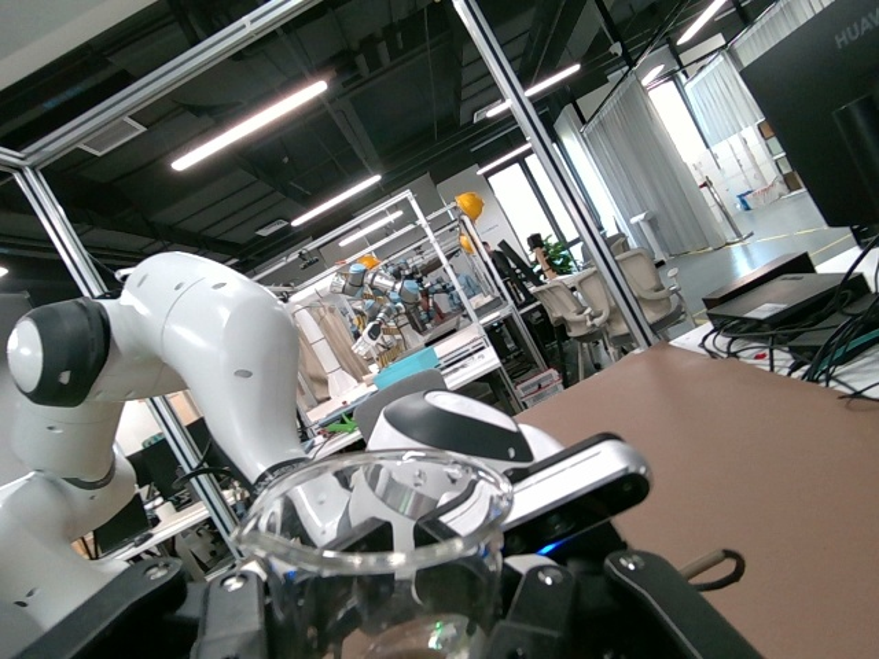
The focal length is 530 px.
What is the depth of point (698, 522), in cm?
57.7
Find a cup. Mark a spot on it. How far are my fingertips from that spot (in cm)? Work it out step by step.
Where the fingertips would meet: pixel (407, 525), depth ≈ 16.4 cm
Cup: pixel (377, 542), depth ≈ 13.8 cm
Ahead = object depth − fingertip depth = 13.8 − 16.4 = -2.6 cm
Right of the fingertips ≈ -0.6 cm
Down from the fingertips ≈ -0.5 cm
Straight-line distance = √(ahead² + right² + down²) = √((-2.6)² + (-0.6)² + (-0.5)²) = 2.7 cm
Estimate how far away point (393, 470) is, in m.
0.153
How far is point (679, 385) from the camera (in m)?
0.971
